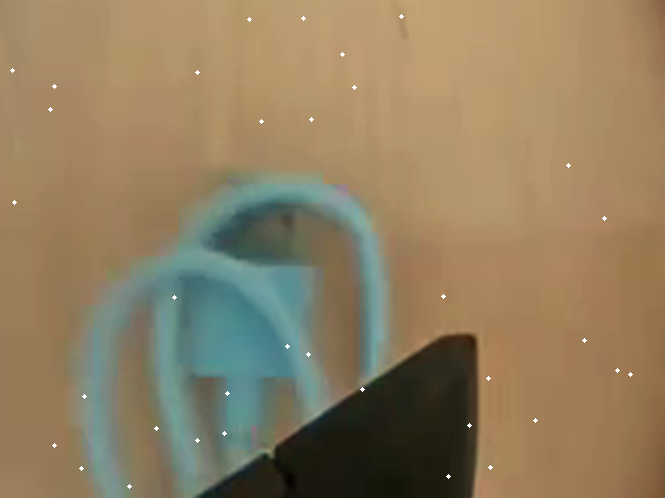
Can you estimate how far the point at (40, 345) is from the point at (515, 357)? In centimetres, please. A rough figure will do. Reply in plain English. Straight-line distance, the point at (515, 357) to the point at (40, 345): 7 centimeters.
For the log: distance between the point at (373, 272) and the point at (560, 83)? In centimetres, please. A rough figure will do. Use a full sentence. The actual distance between the point at (373, 272) and the point at (560, 83) is close to 4 centimeters.
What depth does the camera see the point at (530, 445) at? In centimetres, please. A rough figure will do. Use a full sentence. In camera coordinates, the point at (530, 445) has a depth of 15 centimeters.
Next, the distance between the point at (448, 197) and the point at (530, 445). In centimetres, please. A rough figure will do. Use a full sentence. A straight line from the point at (448, 197) to the point at (530, 445) would be 4 centimeters long.
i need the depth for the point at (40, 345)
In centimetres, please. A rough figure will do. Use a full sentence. From where the picture was taken, the point at (40, 345) is about 14 centimeters away.
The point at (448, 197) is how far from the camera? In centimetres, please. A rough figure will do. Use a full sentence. The photo places the point at (448, 197) at a depth of 15 centimeters.
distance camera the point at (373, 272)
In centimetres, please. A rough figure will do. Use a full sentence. From the viewpoint of this photo, the point at (373, 272) is 14 centimeters away.
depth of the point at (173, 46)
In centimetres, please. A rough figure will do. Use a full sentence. Along the camera's viewing axis, the point at (173, 46) is 14 centimeters out.
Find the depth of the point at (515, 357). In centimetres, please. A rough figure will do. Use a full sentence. The point at (515, 357) has a depth from the camera of 15 centimeters.
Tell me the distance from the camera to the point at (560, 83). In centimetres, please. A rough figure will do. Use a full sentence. The depth of the point at (560, 83) is 15 centimeters.
